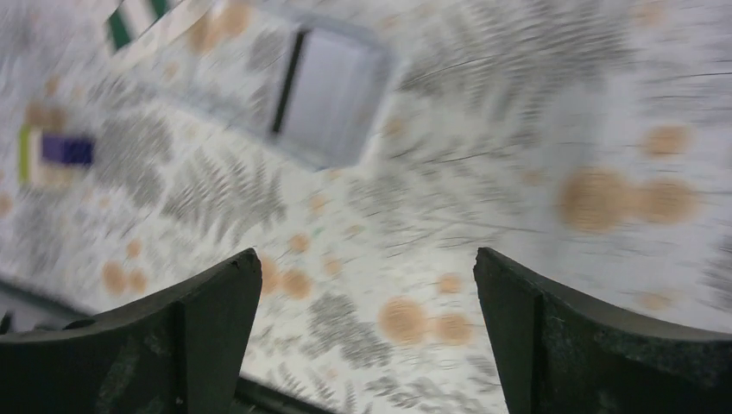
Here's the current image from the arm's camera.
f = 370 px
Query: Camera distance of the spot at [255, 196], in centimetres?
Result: 35.5
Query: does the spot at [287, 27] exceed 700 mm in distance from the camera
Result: no
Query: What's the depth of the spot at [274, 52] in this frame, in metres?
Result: 0.328
